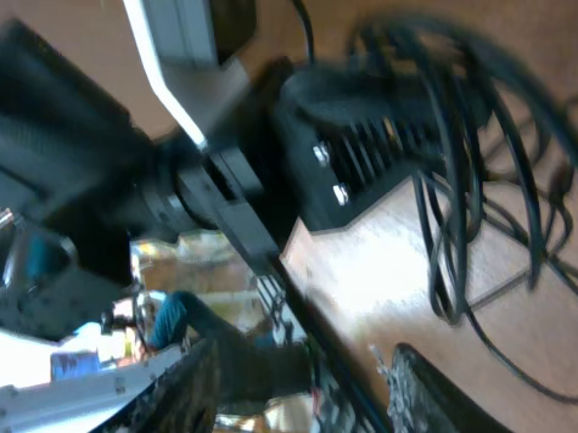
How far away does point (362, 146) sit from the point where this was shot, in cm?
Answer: 16.0cm
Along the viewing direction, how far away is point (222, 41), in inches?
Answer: 5.6in
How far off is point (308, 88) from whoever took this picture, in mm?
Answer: 156mm
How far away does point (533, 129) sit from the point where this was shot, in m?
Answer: 0.258m
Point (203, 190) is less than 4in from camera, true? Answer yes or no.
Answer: no
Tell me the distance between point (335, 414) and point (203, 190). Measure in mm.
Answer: 369mm
